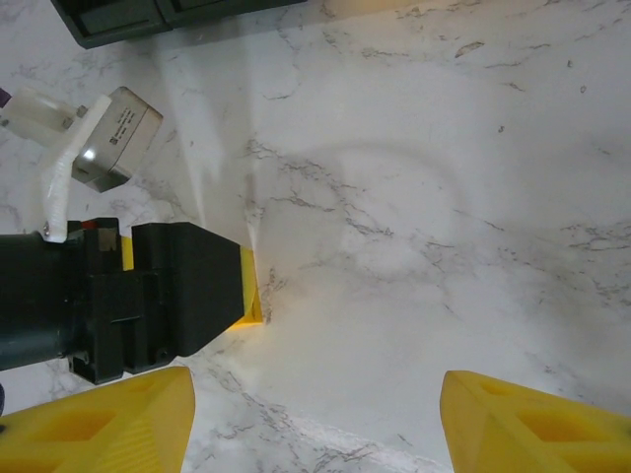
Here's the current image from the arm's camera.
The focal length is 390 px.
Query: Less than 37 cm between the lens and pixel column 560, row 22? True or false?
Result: true
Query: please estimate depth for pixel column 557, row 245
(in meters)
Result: 0.171
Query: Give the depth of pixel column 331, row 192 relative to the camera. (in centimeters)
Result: 23.1
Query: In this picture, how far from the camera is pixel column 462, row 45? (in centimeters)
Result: 20.6
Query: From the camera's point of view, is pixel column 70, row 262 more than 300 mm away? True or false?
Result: false
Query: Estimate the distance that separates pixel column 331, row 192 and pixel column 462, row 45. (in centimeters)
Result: 10.6
